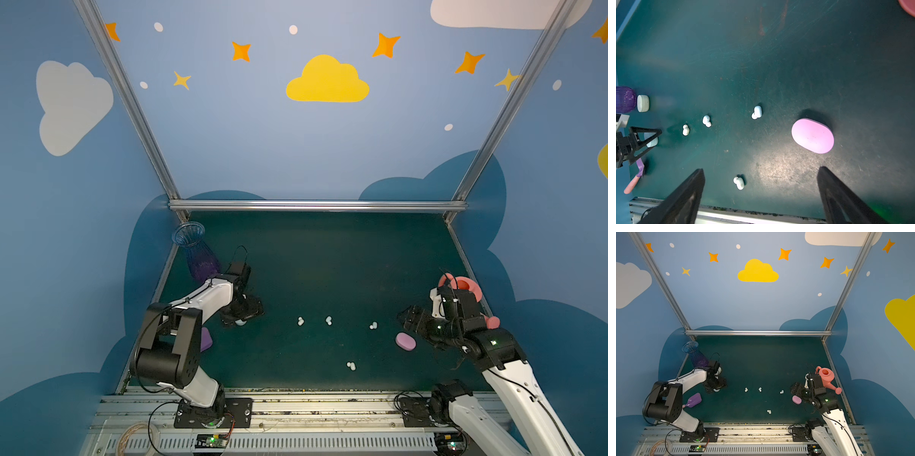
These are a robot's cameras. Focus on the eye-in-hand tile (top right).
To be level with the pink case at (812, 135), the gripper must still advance 8.3cm.
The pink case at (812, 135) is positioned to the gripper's right.
